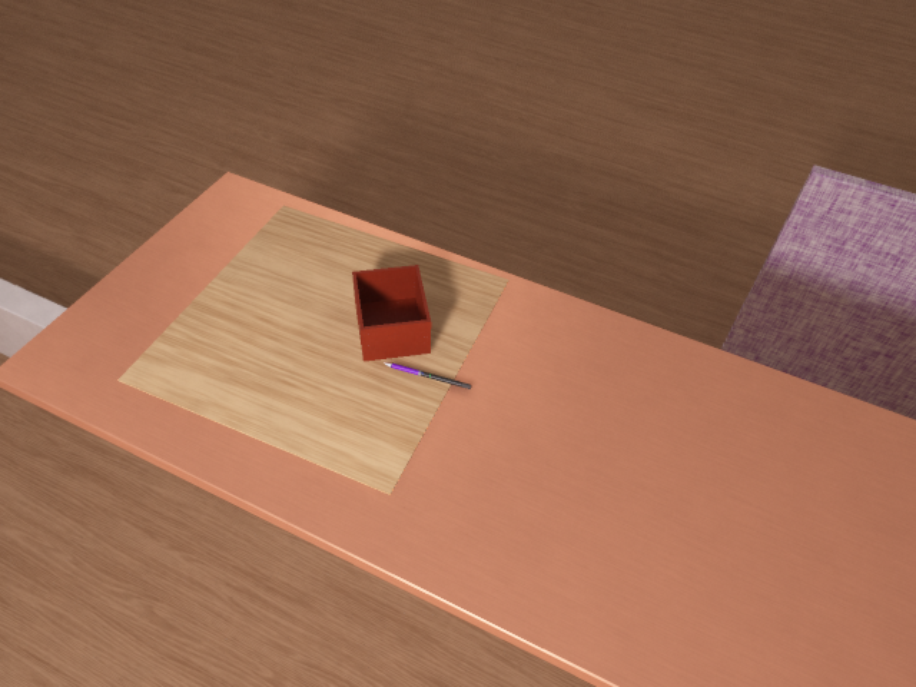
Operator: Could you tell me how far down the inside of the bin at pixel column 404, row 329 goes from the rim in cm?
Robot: 6.5
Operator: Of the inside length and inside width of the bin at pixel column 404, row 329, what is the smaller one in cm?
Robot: 8.9
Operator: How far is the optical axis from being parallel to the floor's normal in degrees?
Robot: 40
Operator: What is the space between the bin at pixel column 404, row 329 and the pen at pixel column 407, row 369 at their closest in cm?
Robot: 1.0
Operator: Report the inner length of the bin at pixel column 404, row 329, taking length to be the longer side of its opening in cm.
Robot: 10.6
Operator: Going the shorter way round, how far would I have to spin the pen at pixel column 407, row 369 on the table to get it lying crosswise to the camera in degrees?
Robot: 17
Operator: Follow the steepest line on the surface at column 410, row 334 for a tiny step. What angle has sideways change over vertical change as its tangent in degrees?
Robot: 0
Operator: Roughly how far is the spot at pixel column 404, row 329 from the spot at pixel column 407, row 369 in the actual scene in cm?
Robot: 6.1
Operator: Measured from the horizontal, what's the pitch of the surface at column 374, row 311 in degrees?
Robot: 0
